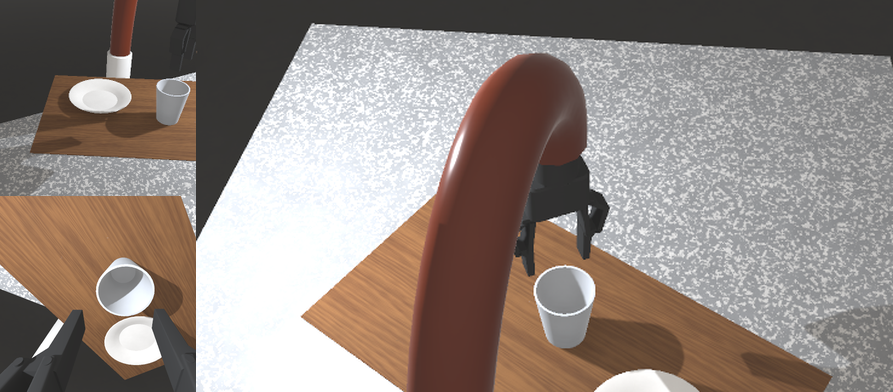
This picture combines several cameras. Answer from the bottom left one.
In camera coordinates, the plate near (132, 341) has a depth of 34.1 cm.
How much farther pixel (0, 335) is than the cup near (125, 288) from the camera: 147.3 cm.
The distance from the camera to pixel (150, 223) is 20.5 cm.
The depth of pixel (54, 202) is 21.9 cm.
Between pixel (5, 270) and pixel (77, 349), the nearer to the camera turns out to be pixel (77, 349).
